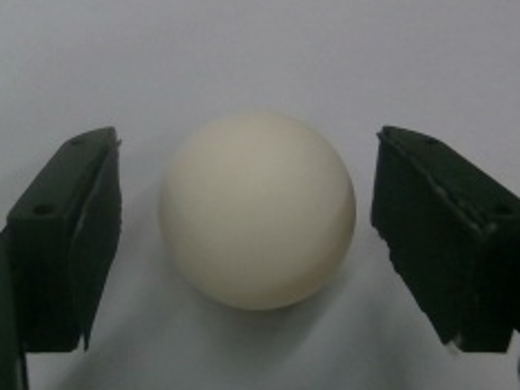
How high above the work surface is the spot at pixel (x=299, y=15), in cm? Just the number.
0.0
